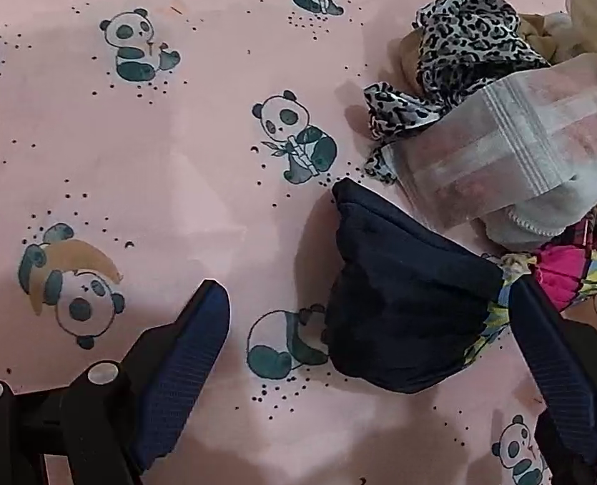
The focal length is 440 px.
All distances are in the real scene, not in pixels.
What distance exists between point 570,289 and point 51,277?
17.4 cm

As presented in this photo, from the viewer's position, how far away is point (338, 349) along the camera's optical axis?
11.6 centimetres

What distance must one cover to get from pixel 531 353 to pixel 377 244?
4.9 cm

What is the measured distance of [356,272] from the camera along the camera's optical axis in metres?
0.111

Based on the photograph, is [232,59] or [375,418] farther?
[232,59]

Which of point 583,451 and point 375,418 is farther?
point 375,418

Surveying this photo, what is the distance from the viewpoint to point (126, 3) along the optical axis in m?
0.151

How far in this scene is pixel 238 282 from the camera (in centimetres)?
13.6

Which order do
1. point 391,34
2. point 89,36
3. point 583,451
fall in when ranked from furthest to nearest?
1. point 391,34
2. point 89,36
3. point 583,451

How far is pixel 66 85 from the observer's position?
0.440 ft

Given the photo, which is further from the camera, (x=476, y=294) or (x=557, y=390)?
(x=476, y=294)

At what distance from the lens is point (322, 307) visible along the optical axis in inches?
5.58

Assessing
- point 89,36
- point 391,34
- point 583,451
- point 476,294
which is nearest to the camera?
point 583,451

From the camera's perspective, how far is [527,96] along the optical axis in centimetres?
12.1

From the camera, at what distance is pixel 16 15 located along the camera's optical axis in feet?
0.438

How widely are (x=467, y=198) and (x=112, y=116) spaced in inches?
4.90

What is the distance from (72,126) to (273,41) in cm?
8.7

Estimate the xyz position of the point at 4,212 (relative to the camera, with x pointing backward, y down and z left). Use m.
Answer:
(-0.117, -0.004, 0.094)

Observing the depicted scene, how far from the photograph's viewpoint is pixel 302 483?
122 mm

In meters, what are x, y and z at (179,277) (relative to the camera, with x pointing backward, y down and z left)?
(-0.131, 0.011, 0.036)

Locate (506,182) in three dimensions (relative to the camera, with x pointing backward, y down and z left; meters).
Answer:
(-0.129, -0.018, -0.066)

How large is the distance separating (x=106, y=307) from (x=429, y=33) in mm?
145

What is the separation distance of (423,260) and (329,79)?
0.299ft
